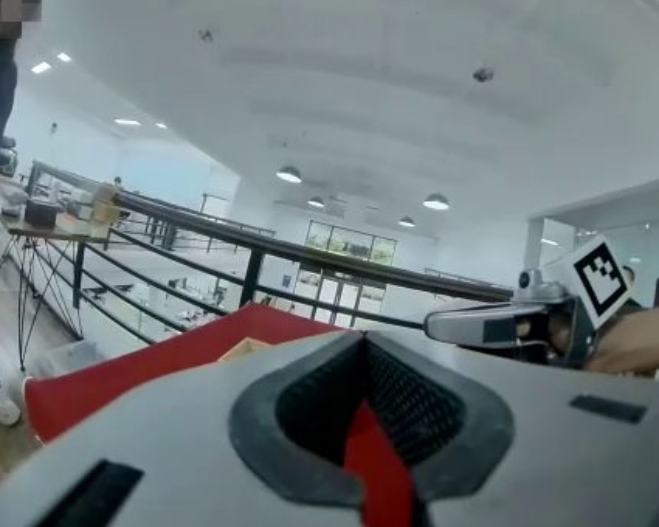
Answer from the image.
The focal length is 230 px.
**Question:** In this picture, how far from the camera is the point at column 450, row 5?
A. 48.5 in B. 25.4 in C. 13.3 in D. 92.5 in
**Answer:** A. 48.5 in

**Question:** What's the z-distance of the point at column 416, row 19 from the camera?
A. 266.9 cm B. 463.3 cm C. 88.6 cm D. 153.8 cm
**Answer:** D. 153.8 cm

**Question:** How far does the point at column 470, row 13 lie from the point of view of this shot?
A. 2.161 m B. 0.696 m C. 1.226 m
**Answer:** C. 1.226 m

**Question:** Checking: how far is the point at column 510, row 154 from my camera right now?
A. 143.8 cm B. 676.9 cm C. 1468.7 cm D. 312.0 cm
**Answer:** D. 312.0 cm

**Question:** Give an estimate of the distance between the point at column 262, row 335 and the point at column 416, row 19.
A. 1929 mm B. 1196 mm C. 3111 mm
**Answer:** C. 3111 mm

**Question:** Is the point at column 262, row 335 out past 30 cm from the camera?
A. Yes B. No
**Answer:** A. Yes

